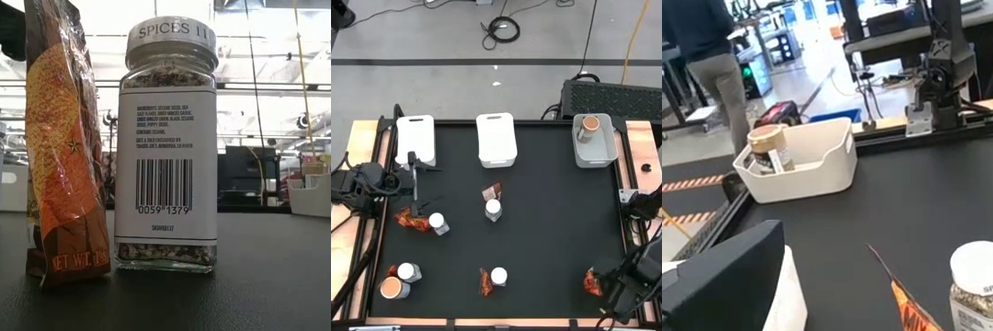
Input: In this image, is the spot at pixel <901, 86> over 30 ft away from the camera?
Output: no
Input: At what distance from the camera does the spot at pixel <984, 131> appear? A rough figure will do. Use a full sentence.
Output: From the lens, the spot at pixel <984, 131> is about 2 ft away.
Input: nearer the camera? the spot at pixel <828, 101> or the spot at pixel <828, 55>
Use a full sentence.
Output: Of the spot at pixel <828, 101> and the spot at pixel <828, 55>, the shallower in depth is the spot at pixel <828, 101>.
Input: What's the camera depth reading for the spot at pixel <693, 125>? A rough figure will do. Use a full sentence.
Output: Relative to the camera, the spot at pixel <693, 125> sits at a depth of 15 ft.
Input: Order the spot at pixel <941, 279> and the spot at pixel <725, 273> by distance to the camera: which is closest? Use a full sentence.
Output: Comparing the spot at pixel <941, 279> with the spot at pixel <725, 273>, the nearer to the camera is the spot at pixel <725, 273>.
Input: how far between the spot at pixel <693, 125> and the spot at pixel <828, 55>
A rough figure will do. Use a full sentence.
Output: Measured point to point, the spot at pixel <693, 125> and the spot at pixel <828, 55> are 6 ft apart.
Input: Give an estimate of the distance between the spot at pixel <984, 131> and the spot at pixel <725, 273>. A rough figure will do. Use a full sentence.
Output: The direct distance between the spot at pixel <984, 131> and the spot at pixel <725, 273> works out to 2 ft.
